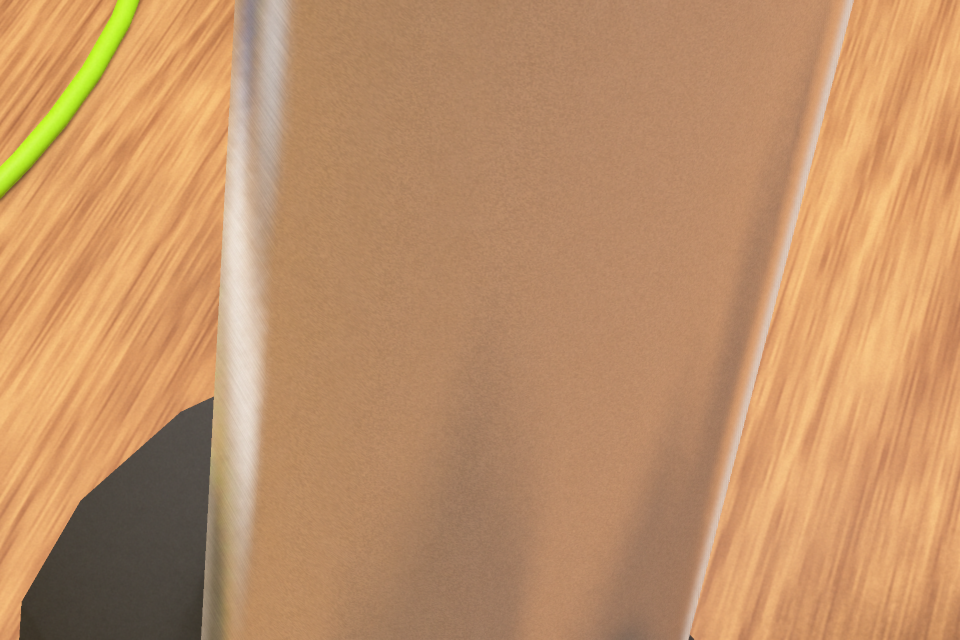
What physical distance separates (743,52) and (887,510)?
1.024 ft

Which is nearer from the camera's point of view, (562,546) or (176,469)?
(562,546)

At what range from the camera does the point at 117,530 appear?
37.2 cm

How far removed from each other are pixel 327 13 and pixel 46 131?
0.40m

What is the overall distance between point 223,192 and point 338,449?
34.9 cm

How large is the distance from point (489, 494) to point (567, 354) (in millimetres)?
24

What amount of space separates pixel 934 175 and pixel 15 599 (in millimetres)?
278

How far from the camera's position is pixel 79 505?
1.239 feet

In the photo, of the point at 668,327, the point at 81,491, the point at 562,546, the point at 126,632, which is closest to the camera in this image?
the point at 668,327

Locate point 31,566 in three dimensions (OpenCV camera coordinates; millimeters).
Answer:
(-107, 59, 539)

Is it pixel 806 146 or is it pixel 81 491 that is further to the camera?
pixel 81 491

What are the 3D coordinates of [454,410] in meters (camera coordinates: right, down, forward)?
(-0.003, 0.011, 0.281)

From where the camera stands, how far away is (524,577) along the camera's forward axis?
300 mm

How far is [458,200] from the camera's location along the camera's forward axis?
0.26 meters

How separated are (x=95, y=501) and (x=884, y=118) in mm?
341

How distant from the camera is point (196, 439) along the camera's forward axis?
1.228 feet

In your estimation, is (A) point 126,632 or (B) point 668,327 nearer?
(B) point 668,327

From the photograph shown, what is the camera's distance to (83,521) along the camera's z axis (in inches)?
14.82

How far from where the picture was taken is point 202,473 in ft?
1.22

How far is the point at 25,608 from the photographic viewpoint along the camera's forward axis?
384 mm

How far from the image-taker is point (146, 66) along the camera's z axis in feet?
2.21

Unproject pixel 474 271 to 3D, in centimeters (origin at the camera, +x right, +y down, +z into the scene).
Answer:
(-0.1, -0.6, 26.7)

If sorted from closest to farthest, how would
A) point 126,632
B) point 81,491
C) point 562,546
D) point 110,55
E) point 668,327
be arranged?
point 668,327
point 562,546
point 126,632
point 81,491
point 110,55
